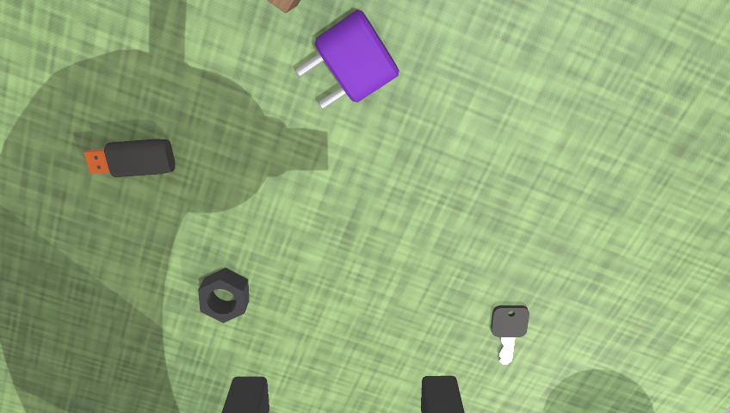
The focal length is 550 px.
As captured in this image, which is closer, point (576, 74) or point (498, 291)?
point (576, 74)

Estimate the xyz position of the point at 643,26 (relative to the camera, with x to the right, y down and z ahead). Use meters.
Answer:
(0.134, -0.087, 0.265)

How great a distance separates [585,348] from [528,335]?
3.7 centimetres

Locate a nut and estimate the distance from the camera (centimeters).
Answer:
(219, 305), 32.6 centimeters

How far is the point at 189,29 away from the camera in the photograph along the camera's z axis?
26.8 centimetres

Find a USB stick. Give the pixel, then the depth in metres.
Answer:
[132, 158], 0.284 metres

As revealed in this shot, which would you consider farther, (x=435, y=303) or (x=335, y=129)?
(x=435, y=303)

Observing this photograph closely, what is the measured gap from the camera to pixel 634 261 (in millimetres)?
318

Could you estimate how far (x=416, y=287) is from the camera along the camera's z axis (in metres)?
0.326

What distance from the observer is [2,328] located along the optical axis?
1.118 feet

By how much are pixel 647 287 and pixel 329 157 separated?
0.663 ft

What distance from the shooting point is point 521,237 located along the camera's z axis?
0.312 meters

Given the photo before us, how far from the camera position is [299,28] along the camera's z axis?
0.876 ft

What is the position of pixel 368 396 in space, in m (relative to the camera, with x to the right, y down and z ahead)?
(0.002, 0.124, 0.361)

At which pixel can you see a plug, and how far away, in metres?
[353,58], 0.255 metres

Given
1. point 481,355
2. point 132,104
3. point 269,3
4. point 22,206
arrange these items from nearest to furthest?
1. point 269,3
2. point 132,104
3. point 22,206
4. point 481,355

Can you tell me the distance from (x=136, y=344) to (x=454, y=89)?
246 millimetres

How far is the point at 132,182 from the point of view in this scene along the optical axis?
301 mm

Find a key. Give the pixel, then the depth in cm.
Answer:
(509,328), 33.4 cm

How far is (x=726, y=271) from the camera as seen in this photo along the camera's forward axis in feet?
1.051

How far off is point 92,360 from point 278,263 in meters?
0.142
